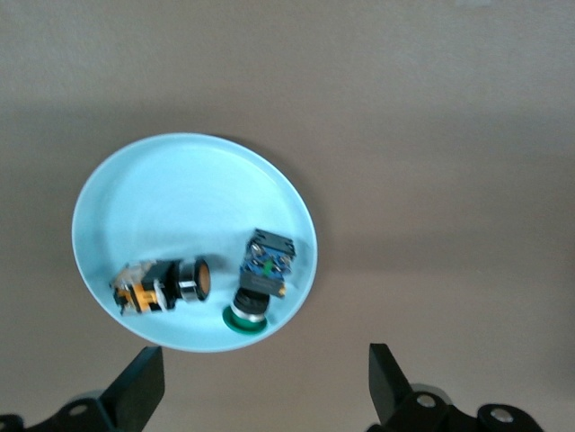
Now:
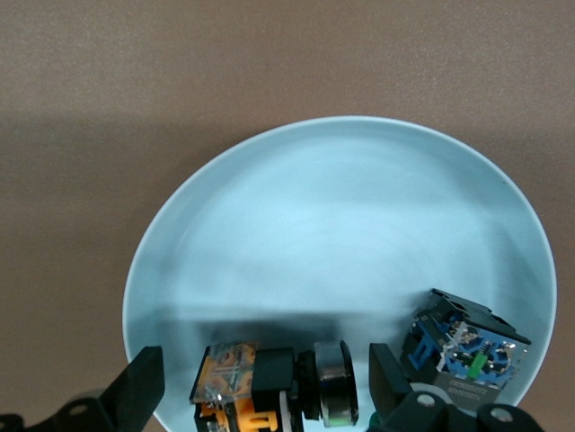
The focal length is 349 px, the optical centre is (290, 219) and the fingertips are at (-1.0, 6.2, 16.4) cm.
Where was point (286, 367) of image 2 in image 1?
[163, 270]
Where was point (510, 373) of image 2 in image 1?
[287, 273]
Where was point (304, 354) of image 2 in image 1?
[177, 264]
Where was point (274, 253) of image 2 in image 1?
[162, 204]
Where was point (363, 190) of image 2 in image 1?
[208, 172]
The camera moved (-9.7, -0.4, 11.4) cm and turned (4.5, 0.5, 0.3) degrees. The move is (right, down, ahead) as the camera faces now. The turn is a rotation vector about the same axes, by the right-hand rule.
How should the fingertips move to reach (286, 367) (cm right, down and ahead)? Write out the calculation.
Match in image 1: (163, 270)
Lens distortion: small
Corrected for the turn = (163, 270) rotated by (-4.5, -0.5, -0.3) degrees = (158, 299)
Shift in x = 158 − 286 = -128 px
Pixels from centre = 158 − 290 = -132 px
Depth = (focal length × move right − pixels from centre × move ahead) / shift = (349 × (-9.7) − (-132) × 11.4) / (-128) = (-3385.3 − (-1504.8)) / (-128) = -1880.5 / (-128) = 14.7 cm
Right of the camera = (x − centre x) × depth / focal length = (286 − 290) × 14.7 / 349 = -0.2 cm
Down from the camera = (y − centre y) × depth / focal length = (367 − 219) × 14.7 / 349 = 6.2 cm
From the fingertips = (right, down, depth) − fingertips = (-0.2, 6.2, 14.7) − (-1.0, 6.2, 16.4) = (0.8, 0.0, -1.7) cm
If I closed now, would that point be between the fingertips? yes
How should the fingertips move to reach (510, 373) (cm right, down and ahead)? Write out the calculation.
Match in image 1: (287, 273)
Lens distortion: small
Corrected for the turn = (287, 273) rotated by (-4.5, -0.5, -0.3) degrees = (284, 302)
Shift in x = 284 − 510 = -226 px
Pixels from centre = 284 − 290 = -6 px
Depth = (focal length × move right − pixels from centre × move ahead) / shift = (349 × (-9.7) − (-6) × 11.4) / (-226) = (-3385.3 − (-68.4)) / (-226) = -3316.9 / (-226) = 14.7 cm
Right of the camera ≈ 9.4 cm
Down from the camera ≈ 6.6 cm
From the fingertips = (right, down, depth) − fingertips = (9.4, 6.6, 14.7) − (-1.0, 6.2, 16.4) = (10.4, 0.4, -1.7) cm
If I closed now, would that point be between the fingertips? no
